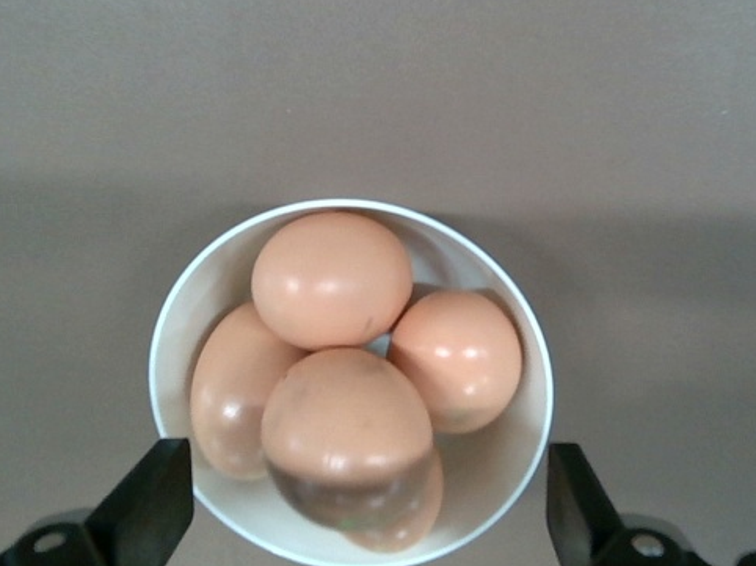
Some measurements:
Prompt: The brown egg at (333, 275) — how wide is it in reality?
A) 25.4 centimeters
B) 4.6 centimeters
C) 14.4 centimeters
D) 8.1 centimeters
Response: B)

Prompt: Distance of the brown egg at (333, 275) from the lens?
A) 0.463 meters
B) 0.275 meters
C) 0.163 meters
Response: C)

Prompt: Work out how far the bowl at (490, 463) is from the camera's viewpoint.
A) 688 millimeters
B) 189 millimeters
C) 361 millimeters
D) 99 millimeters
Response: B)

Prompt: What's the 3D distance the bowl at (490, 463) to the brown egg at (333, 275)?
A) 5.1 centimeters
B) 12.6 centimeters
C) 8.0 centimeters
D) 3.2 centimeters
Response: C)

